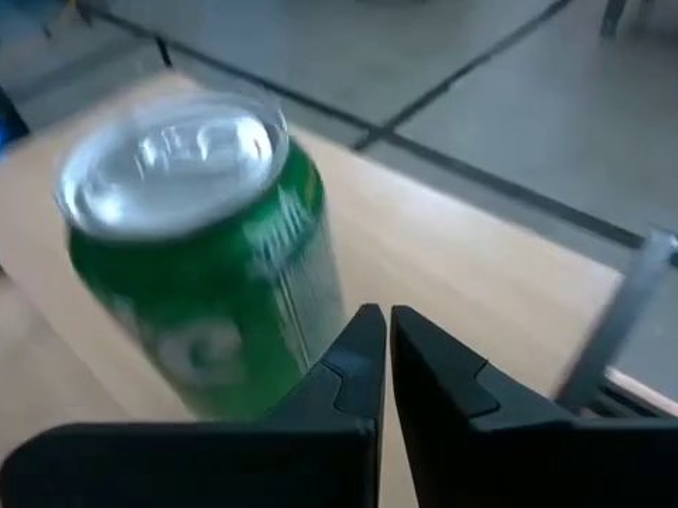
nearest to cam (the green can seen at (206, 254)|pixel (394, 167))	green can seen at (206, 254)
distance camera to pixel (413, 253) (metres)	0.24
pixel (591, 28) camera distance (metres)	2.35
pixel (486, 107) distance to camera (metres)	2.01
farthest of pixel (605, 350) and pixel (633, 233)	pixel (633, 233)
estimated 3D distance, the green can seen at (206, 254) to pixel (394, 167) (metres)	1.76
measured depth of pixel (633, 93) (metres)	1.94
